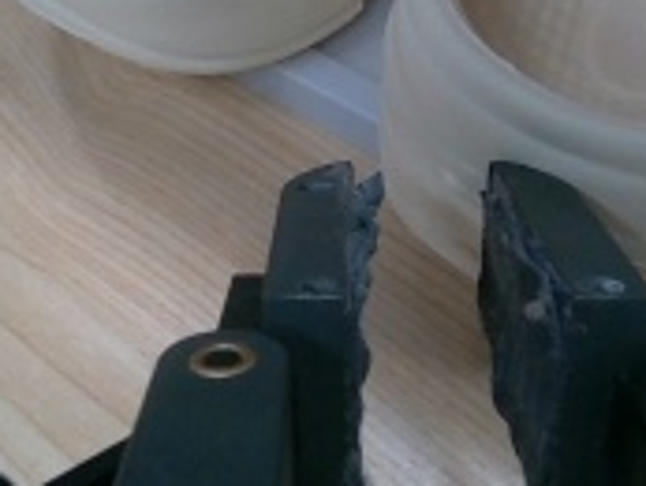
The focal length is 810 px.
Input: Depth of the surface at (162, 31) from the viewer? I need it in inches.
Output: 6.0 in
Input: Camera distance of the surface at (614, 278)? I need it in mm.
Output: 70 mm
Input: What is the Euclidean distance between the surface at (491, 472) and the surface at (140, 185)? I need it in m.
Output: 0.093 m
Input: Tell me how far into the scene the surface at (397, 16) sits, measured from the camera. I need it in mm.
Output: 115 mm
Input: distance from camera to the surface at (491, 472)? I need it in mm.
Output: 141 mm
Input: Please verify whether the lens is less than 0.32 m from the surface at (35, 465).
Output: Yes
